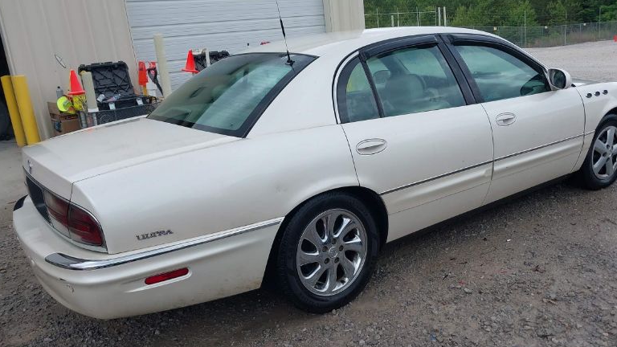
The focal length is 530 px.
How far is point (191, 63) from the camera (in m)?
7.45
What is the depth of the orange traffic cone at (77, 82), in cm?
653.1
